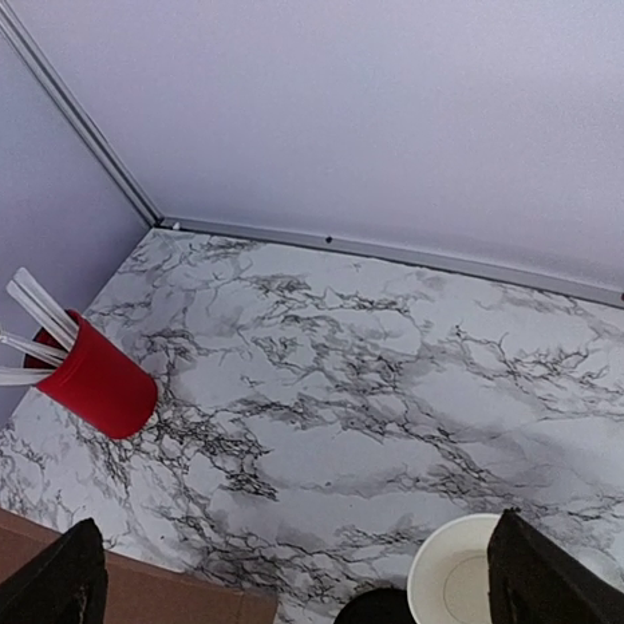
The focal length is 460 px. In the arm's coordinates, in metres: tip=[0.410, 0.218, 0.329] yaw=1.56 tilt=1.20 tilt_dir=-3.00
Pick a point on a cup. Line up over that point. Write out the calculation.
Cup: pixel (447, 576)
Going straight down, the gripper lands at: (421, 608)
Gap right in the image ≈ 0.019 m
Gap up in the image ≈ 0.020 m
Image right, in the arm's axes = (cos(yaw), sin(yaw)) = (cos(1.56), sin(1.56)) = (0.011, 1.000)
Image up, in the arm's axes = (-sin(yaw), cos(yaw)) = (-1.000, 0.011)
Move = gap right × image right + gap up × image up = 0.019 × (0.011, 1.000) + 0.020 × (-1.000, 0.011) = (-0.020, 0.019) m
Goal = tip + move = (0.410, 0.218) + (-0.020, 0.019) = (0.390, 0.237) m
Length of the move = √((-0.020)² + 0.019²) = 0.028 m
Lined up to begin with (within 0.02 m)? 0.028 ≥ 0.02, so no
